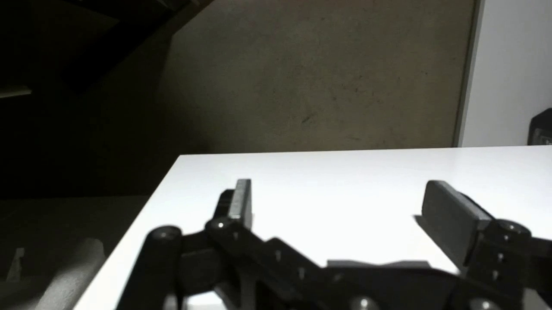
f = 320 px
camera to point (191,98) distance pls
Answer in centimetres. 91.0 cm
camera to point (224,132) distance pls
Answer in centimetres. 93.7 cm
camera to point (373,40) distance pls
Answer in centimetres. 82.3 cm
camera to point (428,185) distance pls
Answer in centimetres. 15.9 cm
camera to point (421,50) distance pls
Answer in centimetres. 81.7 cm
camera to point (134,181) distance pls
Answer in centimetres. 97.0 cm
